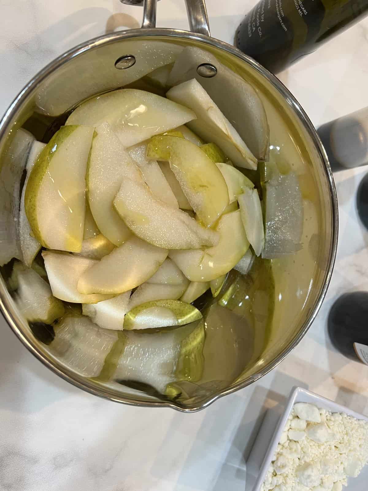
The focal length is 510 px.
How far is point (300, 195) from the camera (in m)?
0.350
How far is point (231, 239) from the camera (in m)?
0.357
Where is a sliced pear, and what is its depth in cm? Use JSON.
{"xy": [132, 114], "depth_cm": 33.4}
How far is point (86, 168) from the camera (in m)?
0.328
